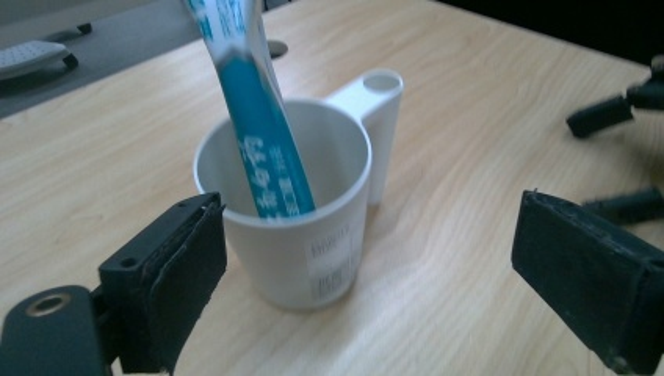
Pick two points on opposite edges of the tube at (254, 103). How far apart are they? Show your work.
Real size ≈ 2.4 cm
Endpoints: (228, 113), (280, 95)
Apparent size = √((280 − 228)² + (113 − 95)²) = 55 px
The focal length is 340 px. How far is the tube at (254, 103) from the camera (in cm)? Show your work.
Depth = focal length × real size / apparent size = 340 × 2.4 / 55 = 14.8 cm
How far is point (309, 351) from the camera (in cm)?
18.7
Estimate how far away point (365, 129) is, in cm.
18.4
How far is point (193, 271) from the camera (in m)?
0.075
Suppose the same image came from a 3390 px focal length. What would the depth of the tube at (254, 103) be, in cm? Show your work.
Depth = focal length × real size / apparent size = 3390 × 2.4 / 55 = 147.9 cm
